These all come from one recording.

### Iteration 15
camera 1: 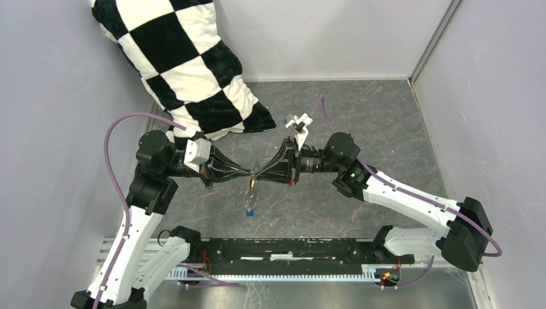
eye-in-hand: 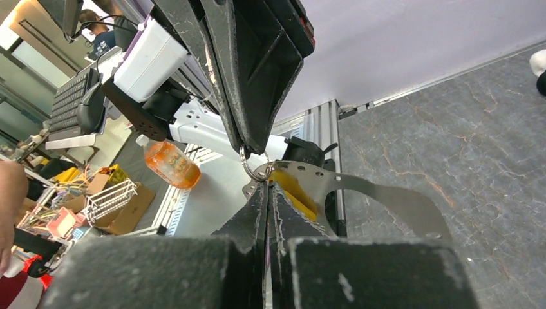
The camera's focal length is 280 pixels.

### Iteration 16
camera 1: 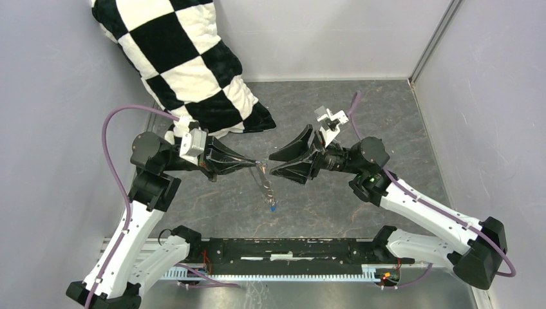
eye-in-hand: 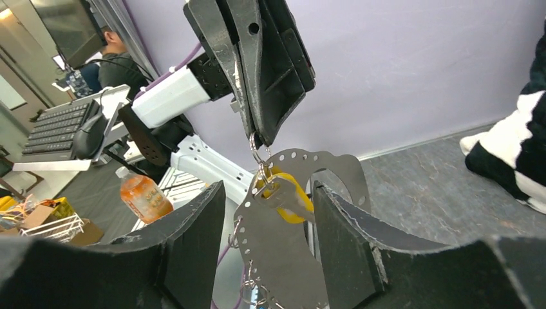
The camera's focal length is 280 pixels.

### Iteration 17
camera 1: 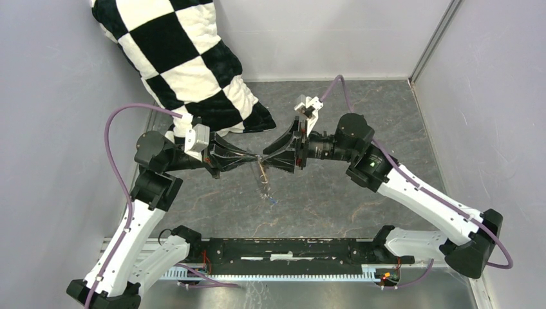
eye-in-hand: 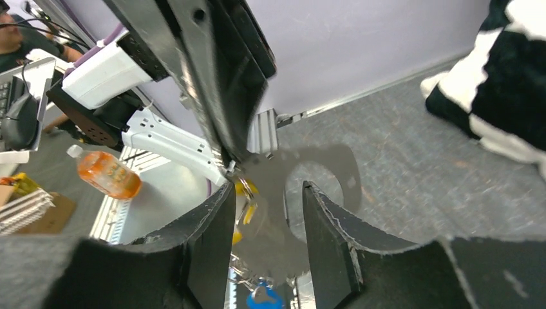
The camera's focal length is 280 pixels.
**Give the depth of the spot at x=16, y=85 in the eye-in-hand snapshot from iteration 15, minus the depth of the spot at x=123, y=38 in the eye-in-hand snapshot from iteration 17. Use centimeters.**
393.6

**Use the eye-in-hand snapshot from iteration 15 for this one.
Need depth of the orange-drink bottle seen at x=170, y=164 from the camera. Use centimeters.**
76.8

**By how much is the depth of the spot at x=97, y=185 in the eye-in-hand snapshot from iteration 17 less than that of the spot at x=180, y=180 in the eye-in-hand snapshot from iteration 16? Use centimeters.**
27.0

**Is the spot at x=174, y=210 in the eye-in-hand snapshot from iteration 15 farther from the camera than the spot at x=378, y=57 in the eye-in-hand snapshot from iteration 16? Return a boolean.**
true

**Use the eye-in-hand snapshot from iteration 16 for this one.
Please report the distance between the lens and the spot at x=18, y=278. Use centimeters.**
3.3

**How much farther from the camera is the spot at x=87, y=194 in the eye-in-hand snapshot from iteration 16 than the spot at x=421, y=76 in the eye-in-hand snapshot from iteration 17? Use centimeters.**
262.9

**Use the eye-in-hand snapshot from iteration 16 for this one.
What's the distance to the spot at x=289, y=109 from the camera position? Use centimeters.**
20.8

